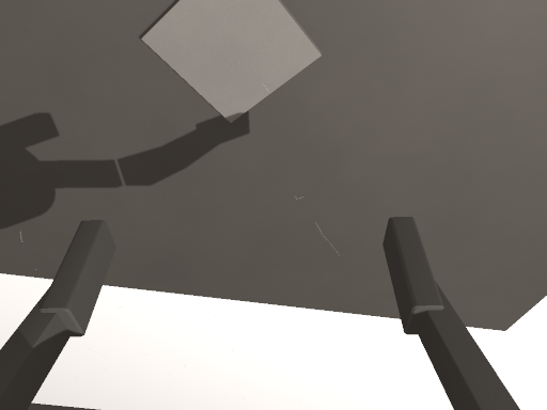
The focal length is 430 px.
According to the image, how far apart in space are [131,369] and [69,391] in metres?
0.095

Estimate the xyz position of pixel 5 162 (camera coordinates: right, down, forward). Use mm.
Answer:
(-146, -23, 233)

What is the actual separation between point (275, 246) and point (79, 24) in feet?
0.547

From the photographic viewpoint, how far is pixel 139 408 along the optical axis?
48.7 centimetres

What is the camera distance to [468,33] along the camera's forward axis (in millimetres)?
181

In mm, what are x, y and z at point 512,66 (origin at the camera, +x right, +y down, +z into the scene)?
(107, -62, 191)

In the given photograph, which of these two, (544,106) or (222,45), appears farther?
(544,106)

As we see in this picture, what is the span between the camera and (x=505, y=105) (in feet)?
0.672

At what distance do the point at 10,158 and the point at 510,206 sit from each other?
0.285 meters

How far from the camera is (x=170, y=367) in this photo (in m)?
0.412

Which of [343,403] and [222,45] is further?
[343,403]

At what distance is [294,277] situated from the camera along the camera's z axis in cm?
30.5

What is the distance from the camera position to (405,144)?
22.2 centimetres

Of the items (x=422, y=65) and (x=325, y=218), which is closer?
(x=422, y=65)

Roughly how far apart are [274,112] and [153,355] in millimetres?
283

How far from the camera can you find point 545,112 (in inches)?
8.17

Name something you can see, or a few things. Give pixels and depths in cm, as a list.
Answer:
- tile [232, 49]: 18.3 cm

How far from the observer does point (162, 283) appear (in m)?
0.312
